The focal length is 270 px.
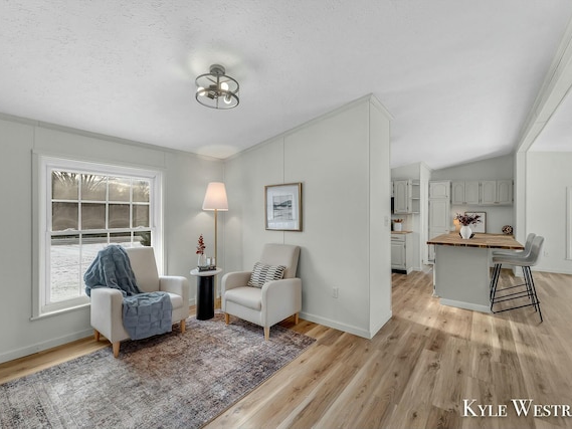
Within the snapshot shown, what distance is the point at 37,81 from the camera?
2094 millimetres

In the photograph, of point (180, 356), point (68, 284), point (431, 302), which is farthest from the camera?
point (431, 302)

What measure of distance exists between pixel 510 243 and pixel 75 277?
5.30 m

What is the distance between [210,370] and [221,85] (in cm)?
239

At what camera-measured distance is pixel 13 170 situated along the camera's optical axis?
2550 mm

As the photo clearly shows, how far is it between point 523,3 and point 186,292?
3.78 m

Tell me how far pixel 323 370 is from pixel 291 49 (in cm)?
259

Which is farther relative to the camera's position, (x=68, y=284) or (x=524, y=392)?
(x=68, y=284)

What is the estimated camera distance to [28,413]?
1.84 m

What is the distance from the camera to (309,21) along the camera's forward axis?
5.76 ft

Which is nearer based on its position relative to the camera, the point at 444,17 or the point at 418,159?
the point at 444,17

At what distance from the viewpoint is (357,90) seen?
2671 mm

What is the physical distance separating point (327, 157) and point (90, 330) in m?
3.28

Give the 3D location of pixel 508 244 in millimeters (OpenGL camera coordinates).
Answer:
(2838, -383, -3344)

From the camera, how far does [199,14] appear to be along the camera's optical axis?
5.30 feet

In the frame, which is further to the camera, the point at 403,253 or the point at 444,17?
the point at 403,253

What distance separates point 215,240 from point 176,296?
104cm

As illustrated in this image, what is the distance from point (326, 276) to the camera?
3.19m

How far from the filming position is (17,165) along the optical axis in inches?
101

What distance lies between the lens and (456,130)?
418 centimetres

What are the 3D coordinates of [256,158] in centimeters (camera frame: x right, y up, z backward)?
(-43, 84, -397)

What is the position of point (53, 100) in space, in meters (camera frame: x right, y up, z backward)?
(-2.00, 0.98, -2.36)

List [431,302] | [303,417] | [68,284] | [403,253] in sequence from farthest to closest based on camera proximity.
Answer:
1. [403,253]
2. [431,302]
3. [68,284]
4. [303,417]
